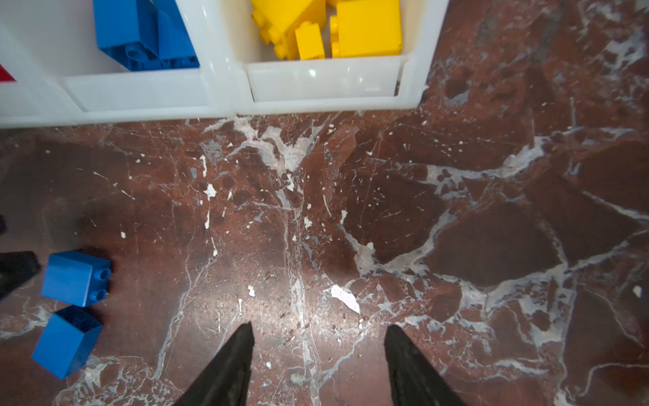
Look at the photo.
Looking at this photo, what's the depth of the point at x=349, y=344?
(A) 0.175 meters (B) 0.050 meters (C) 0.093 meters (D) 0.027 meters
(A) 0.175 meters
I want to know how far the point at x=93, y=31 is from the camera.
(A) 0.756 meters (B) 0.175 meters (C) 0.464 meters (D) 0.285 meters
(B) 0.175 meters
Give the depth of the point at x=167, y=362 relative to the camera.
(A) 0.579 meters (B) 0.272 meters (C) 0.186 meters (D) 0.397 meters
(C) 0.186 meters
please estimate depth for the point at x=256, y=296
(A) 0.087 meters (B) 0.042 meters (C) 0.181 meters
(C) 0.181 meters
